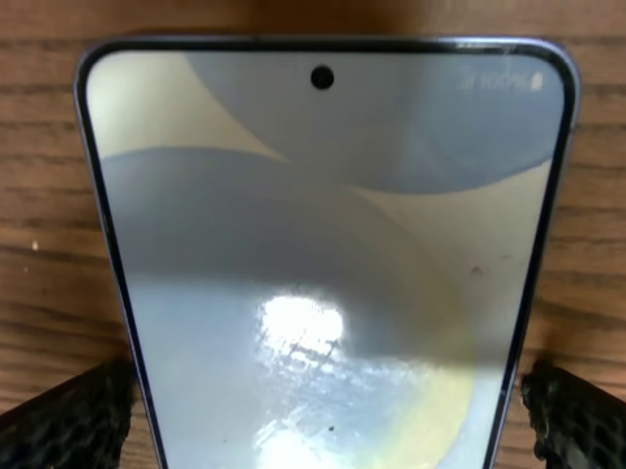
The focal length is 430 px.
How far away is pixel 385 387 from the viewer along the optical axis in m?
0.092

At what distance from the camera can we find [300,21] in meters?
0.066

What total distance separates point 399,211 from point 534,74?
0.031 meters

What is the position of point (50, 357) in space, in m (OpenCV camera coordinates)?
(-0.058, 0.027, 0.097)

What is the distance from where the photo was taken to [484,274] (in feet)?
0.261

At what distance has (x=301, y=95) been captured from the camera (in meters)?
0.068

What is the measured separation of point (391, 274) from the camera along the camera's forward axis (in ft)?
0.263

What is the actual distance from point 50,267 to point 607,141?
0.107m

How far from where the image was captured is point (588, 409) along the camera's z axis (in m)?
0.073

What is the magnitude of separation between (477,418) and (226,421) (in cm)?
5.8

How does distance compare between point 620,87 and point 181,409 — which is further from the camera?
point 181,409

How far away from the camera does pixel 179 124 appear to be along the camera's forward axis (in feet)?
0.234

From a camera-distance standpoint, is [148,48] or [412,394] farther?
[412,394]

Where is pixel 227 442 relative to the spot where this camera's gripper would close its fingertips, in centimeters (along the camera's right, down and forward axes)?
(-2.4, 1.6, 0.6)

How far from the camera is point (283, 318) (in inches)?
3.37

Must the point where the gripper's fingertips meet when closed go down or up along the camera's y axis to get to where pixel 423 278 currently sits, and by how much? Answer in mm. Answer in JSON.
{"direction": "up", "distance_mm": 26}

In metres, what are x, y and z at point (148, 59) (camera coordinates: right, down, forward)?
(-0.026, -0.028, 0.069)

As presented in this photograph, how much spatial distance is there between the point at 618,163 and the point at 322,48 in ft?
0.182

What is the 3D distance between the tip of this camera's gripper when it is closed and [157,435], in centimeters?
4.4

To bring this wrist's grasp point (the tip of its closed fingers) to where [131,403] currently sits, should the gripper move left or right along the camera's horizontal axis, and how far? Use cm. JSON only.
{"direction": "left", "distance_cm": 4.6}

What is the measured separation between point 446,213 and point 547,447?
0.191 feet

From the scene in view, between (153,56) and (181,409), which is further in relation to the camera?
(181,409)

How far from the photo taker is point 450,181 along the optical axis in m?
0.072

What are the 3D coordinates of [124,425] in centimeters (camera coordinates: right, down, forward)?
(-4.2, 4.3, 9.7)
